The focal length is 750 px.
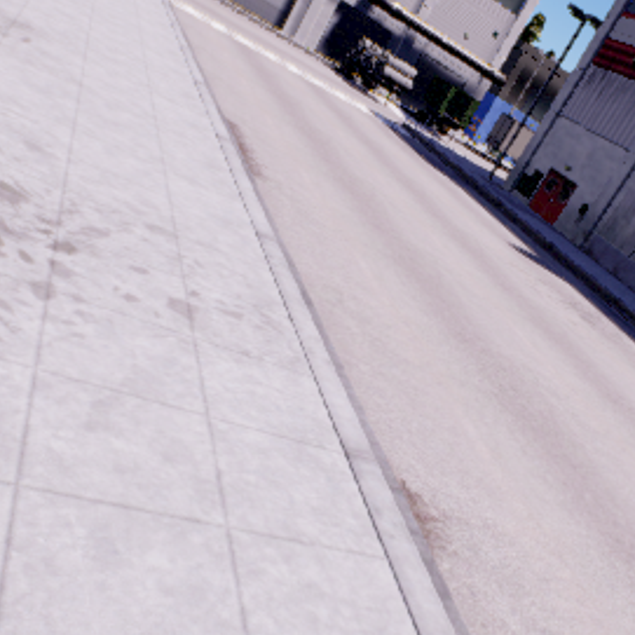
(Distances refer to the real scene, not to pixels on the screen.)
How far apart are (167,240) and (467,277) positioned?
949 centimetres

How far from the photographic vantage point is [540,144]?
4082 cm

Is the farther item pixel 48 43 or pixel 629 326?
pixel 629 326

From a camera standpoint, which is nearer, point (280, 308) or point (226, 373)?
point (226, 373)

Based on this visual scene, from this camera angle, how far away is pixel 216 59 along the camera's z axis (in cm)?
2749

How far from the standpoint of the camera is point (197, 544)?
4.59 meters

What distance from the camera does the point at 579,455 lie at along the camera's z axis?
33.2ft

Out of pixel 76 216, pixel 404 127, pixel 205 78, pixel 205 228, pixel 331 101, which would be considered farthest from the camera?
pixel 404 127

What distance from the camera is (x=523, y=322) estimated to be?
15.8 m

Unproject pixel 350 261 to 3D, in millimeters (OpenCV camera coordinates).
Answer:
(628, -946, 13053)

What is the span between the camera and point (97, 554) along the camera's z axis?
4.18m

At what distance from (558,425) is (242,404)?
6.23m

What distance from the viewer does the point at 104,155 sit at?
10.5 metres

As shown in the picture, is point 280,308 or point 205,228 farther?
point 205,228

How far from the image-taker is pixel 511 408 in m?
10.4

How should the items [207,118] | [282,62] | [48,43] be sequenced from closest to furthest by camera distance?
[48,43] → [207,118] → [282,62]

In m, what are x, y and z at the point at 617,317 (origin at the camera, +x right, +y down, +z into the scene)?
(9.87, 0.01, 23.51)

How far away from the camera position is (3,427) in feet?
15.6

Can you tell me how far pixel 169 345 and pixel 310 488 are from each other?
1.86m

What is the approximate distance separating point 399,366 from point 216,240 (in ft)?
9.20

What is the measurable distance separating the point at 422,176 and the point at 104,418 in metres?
25.3

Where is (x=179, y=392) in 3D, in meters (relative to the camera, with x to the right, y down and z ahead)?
(-1.05, 0.60, 6.05)

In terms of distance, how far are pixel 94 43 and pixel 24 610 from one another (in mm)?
15442
